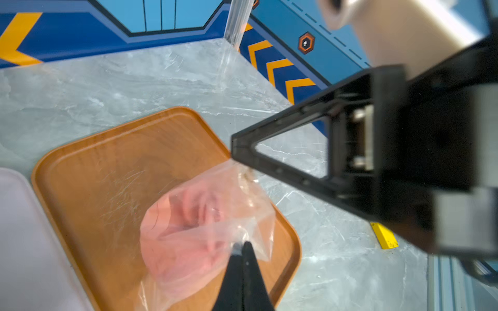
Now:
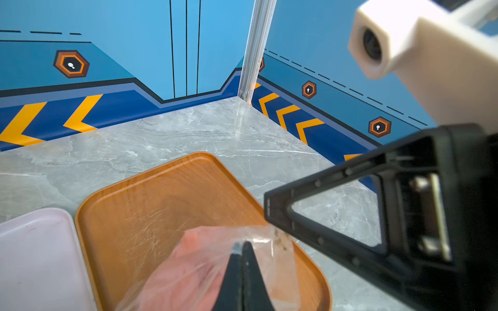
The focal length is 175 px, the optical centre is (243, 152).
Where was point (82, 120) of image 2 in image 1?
[18, 49]
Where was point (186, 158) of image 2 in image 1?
[164, 113]
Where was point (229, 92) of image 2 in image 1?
[214, 31]
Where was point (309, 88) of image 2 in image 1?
[306, 41]
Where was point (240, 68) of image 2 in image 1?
[229, 1]
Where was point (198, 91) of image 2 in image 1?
[176, 25]
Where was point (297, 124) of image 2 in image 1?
[287, 82]
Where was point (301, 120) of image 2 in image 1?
[292, 78]
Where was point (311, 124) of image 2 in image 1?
[301, 84]
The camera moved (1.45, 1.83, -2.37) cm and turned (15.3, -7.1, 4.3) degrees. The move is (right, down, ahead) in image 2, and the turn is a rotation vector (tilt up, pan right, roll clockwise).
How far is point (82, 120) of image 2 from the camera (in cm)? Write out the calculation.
Match in image 1: (18, 49)
Lens distortion: small, but non-square pixels can throw off triangulation
Depth ≈ 36.1 cm
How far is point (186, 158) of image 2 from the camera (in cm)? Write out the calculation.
Match in image 1: (164, 113)
Lens distortion: small
With the camera's turn undone = (164, 113) rotated by (-15.3, 7.1, -4.3) degrees = (189, 166)
Parallax in y = 166 − 158 = 8 px, too small to triangulate
Depth ≈ 34.1 cm
